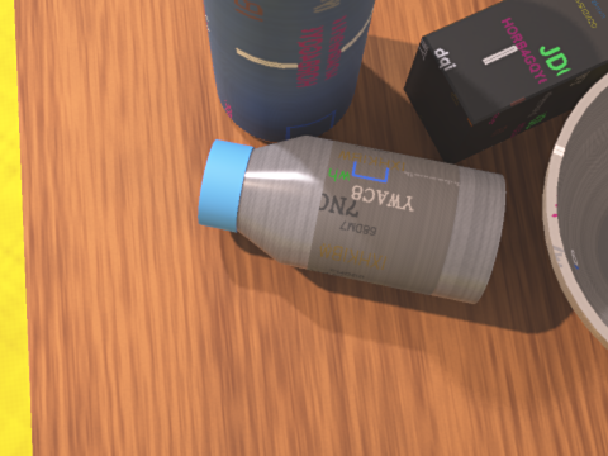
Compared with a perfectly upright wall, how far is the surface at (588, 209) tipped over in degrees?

42

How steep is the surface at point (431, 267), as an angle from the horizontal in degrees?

51

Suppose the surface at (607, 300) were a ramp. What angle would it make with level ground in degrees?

47

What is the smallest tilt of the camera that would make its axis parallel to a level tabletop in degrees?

75

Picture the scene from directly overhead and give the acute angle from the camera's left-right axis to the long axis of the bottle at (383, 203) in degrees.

12

